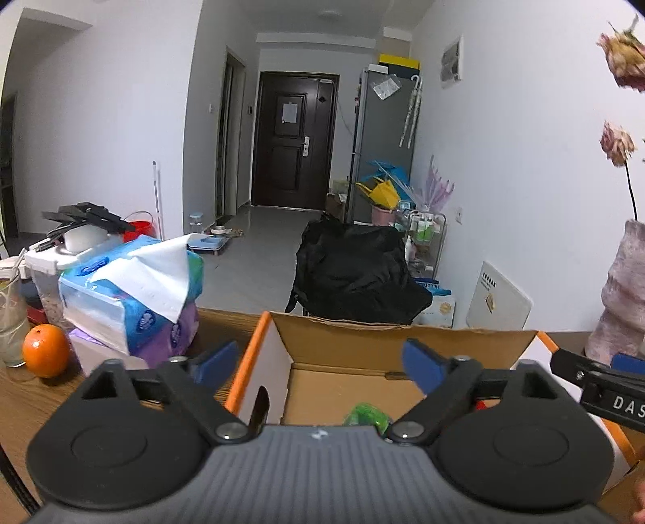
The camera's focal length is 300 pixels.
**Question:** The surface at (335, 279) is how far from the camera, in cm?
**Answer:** 134.6 cm

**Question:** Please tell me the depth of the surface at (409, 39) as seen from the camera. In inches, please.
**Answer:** 101.2 in

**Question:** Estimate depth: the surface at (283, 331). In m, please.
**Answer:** 0.301 m

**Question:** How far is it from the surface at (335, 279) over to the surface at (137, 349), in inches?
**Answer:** 45.3 in

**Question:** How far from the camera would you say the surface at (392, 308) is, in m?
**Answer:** 1.222 m

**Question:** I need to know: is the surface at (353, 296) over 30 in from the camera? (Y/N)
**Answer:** Y

